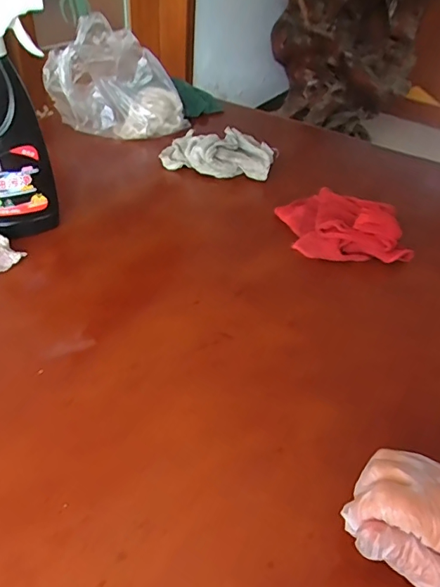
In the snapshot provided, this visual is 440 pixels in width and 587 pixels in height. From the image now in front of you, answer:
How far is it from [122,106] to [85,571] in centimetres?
68.6

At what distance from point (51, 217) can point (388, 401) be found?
0.431 meters

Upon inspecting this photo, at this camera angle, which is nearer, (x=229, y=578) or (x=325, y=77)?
(x=229, y=578)

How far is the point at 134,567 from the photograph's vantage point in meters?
0.298

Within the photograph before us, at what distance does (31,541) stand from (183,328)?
0.730 feet

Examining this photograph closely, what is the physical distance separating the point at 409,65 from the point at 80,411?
2.394 metres

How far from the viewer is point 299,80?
2.153 metres

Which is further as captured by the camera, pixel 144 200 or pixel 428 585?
pixel 144 200

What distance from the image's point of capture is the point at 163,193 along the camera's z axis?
66.8 cm

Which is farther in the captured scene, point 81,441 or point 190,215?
point 190,215

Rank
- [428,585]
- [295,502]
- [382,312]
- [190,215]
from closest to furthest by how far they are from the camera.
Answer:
[428,585]
[295,502]
[382,312]
[190,215]

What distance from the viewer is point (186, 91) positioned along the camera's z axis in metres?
0.840

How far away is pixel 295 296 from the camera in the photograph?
51.1cm

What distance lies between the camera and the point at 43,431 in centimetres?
36.2

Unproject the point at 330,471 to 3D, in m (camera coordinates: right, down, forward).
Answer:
(0.088, 0.141, 0.359)

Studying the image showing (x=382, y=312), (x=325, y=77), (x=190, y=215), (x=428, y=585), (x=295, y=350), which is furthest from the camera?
(x=325, y=77)

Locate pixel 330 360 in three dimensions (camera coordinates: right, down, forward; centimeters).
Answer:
(11.0, 6.6, 44.7)

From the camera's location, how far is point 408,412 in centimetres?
40.8

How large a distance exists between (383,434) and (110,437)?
23.0 centimetres

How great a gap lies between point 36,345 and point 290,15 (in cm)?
204.2

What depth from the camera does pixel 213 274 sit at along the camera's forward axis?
52.2cm

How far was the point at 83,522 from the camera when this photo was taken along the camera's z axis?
315 millimetres

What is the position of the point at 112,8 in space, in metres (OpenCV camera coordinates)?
(-0.403, -1.069, 1.698)
